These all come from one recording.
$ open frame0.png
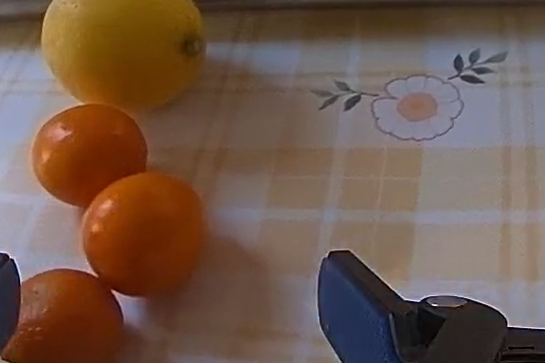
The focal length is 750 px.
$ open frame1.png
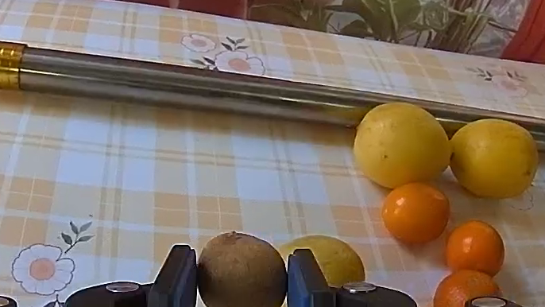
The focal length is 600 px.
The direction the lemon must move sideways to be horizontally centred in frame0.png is right.
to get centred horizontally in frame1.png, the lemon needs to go left.
